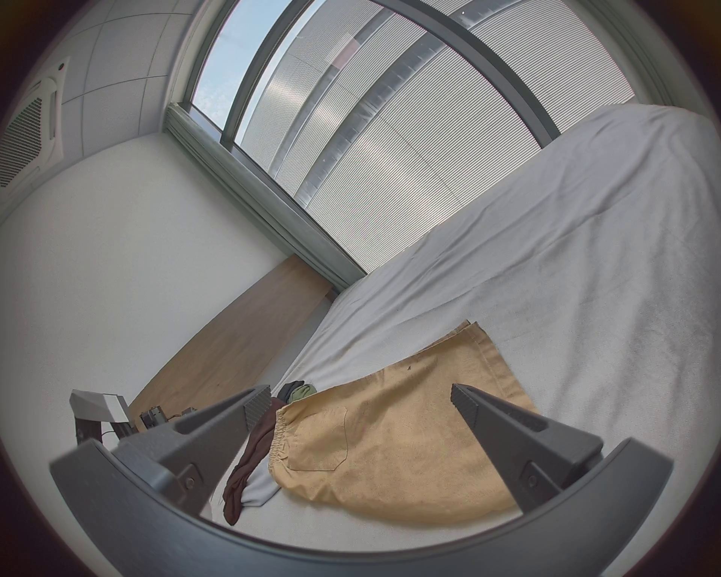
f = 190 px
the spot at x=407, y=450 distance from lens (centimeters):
18.8
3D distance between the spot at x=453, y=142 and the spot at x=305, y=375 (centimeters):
127.9
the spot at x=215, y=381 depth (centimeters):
74.6
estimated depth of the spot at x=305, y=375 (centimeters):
70.0
